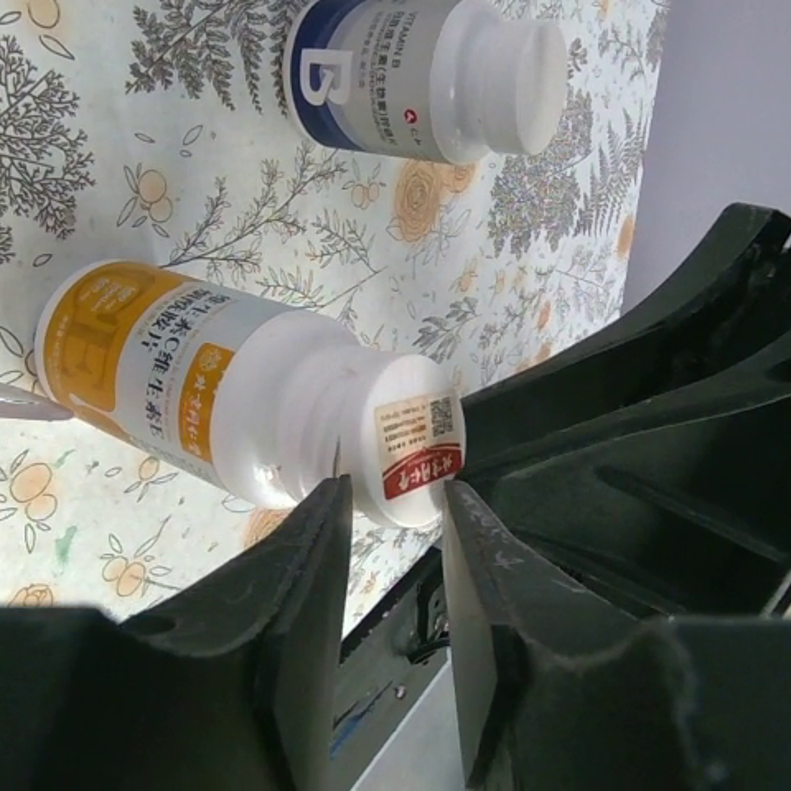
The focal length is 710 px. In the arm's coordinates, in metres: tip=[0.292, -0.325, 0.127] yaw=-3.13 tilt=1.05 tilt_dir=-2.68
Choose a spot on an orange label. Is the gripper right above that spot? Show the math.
Orange label: pixel (213, 355)
Spot straight below the gripper: (393, 492)
Error right in the picture ~ -0.004 m
Error up in the picture ~ 0.022 m
Picture right, in the arm's axes = (cos(yaw), sin(yaw)) = (cos(-3.13), sin(-3.13)) = (-1.000, -0.012)
Picture up, in the arm's axes = (-sin(yaw), cos(yaw)) = (0.012, -1.000)
Move = error right * picture right + error up * picture up = -0.004 * (-1.000, -0.012) + 0.022 * (0.012, -1.000) = (0.004, -0.022) m
Target = tip + move = (0.292, -0.325) + (0.004, -0.022) = (0.296, -0.347) m
Distance to move = sqrt(0.004**2 + (-0.022)**2) = 0.022 m
Lined up (within 0.02 m)? 0.022 >= 0.02, so no
